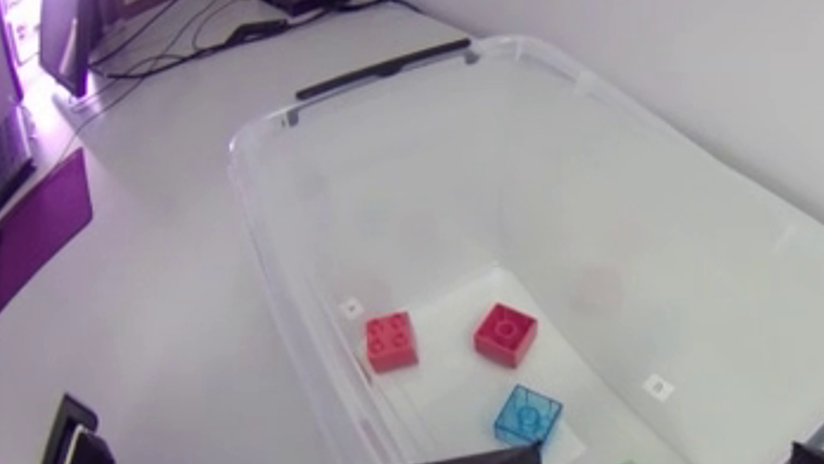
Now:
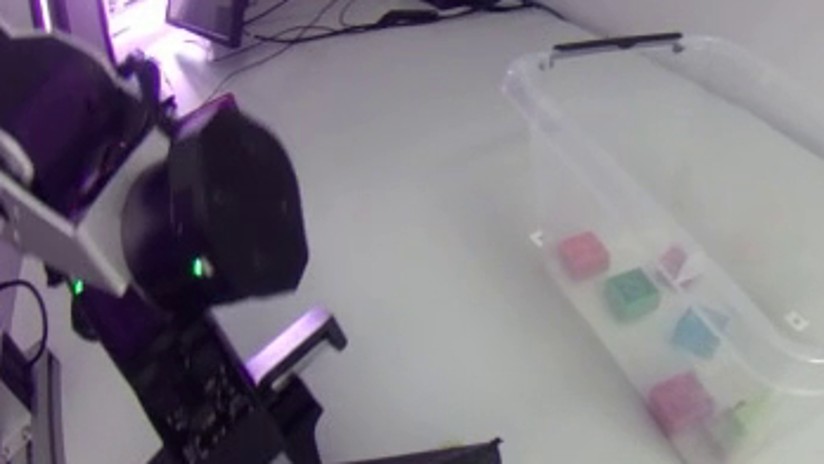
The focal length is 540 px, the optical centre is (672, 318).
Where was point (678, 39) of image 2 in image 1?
[468, 46]
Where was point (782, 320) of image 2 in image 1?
[638, 391]
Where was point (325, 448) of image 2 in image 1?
out of view
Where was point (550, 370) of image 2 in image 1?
out of view
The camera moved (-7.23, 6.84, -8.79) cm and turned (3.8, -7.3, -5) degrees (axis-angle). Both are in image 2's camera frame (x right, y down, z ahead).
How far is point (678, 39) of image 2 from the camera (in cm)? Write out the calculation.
In image 1: (468, 46)
Lens distortion: too large to triangulate
Depth ≈ 37.2 cm
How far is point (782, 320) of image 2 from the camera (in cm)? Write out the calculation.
In image 1: (638, 391)
Lens distortion: small
Without the rotation = (638, 391) rotated by (-3.8, 7.3, 5) degrees = (699, 428)
Parallax in y = 428 - 320 = 108 px
Pixels from centre = 428 - 318 = 110 px
Depth = (focal length × move down - pixels from centre × move ahead) / parallax = (540 × 6.84 - 110 × (-8.79)) / 108 = (3693.6 - (-966.9)) / 108 = 4660.5 / 108 = 43.2 cm
